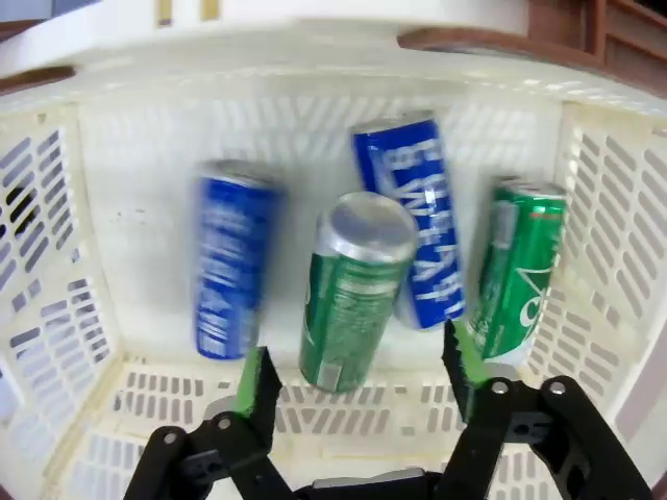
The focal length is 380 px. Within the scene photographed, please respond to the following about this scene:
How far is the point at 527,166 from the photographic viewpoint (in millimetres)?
238

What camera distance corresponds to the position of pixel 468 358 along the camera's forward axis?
11.7cm

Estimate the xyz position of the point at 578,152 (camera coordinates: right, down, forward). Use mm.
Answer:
(165, -71, 211)

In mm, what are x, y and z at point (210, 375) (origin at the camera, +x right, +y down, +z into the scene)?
(-108, 103, 306)

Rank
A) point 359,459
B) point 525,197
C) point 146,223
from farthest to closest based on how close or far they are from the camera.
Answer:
point 146,223, point 359,459, point 525,197

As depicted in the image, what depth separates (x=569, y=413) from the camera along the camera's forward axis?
8.1cm

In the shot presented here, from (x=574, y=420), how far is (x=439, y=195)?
14.9 cm

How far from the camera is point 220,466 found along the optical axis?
0.094m

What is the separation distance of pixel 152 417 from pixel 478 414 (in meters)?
0.261

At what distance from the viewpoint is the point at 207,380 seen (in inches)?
11.80

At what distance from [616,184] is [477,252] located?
0.382 feet

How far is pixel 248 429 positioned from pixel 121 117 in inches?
9.22

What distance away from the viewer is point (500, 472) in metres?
0.210

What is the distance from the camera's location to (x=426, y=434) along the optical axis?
9.86 inches

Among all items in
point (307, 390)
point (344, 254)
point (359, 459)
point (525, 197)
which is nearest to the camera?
point (344, 254)

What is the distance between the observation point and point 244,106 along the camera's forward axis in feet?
0.742

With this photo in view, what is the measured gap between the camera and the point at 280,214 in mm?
258

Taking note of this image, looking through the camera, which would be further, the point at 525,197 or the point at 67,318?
the point at 67,318

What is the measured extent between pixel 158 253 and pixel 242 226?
0.331 ft

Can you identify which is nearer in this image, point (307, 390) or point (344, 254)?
point (344, 254)

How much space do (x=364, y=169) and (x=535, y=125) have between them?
13.2cm

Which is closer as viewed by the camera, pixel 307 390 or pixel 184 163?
pixel 184 163

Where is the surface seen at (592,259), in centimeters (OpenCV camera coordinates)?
(16.3, 0.2, 19.9)
